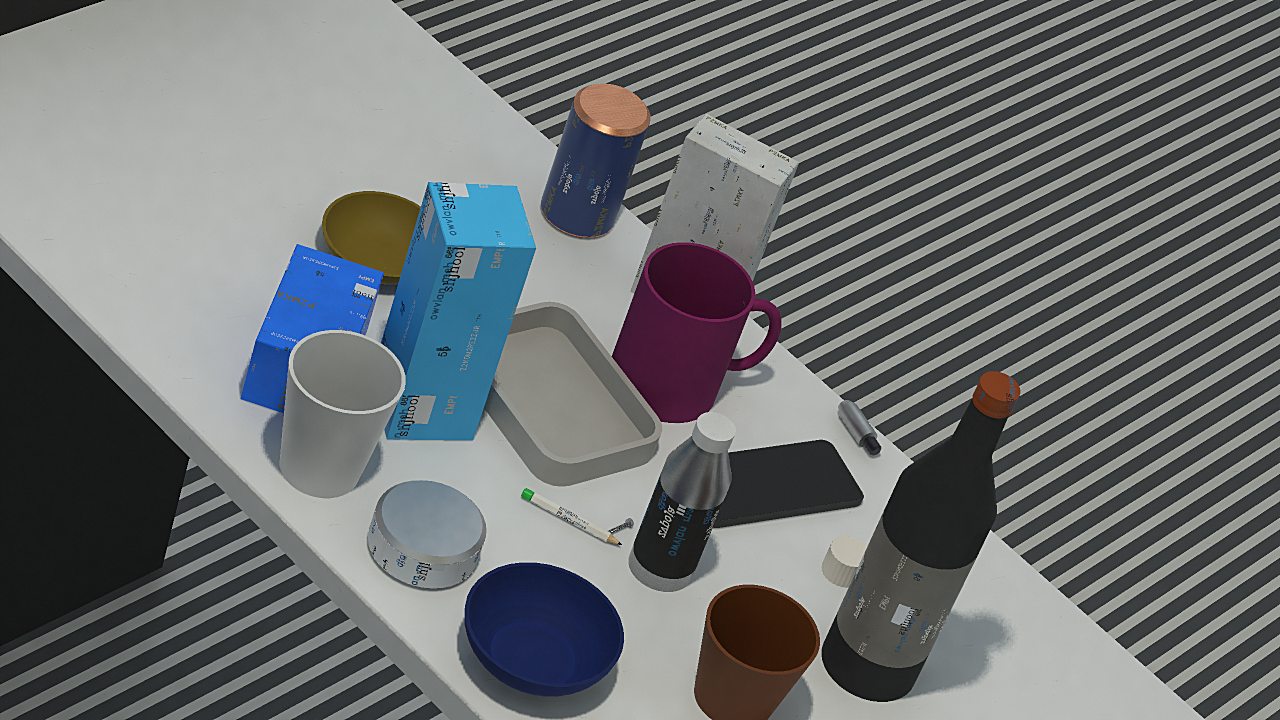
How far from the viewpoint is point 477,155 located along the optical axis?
2.813 m

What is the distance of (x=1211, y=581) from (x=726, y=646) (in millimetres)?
1695

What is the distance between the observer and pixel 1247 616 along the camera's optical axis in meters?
3.978

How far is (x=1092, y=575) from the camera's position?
155.78 inches

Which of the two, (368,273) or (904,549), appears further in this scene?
(368,273)

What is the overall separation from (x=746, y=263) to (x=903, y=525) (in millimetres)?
378

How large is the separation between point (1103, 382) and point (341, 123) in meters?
1.685

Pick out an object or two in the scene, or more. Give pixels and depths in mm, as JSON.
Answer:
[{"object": "bottle", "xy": [920, 554], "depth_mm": 2364}, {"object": "bowl", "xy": [542, 629], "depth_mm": 2426}]

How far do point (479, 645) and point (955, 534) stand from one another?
0.351 m

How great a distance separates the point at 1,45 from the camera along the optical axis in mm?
2750

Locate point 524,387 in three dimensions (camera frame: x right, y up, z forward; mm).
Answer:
(-92, -22, 2613)

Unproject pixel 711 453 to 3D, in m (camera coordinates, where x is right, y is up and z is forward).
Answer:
(0.053, -0.069, 2.411)

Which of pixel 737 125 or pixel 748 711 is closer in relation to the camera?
pixel 748 711

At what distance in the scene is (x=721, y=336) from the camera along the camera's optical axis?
2.576 m

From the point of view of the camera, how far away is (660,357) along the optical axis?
2.589 meters

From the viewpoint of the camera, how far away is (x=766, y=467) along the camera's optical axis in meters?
2.613

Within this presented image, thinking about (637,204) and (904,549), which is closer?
(904,549)

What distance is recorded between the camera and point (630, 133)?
2.695 metres
